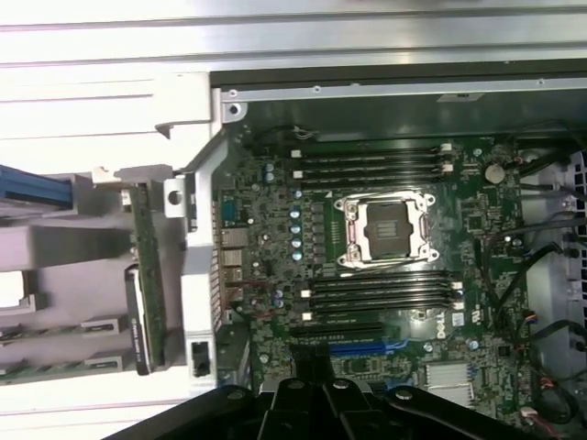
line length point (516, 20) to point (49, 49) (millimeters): 504
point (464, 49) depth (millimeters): 387
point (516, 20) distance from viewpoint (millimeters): 388
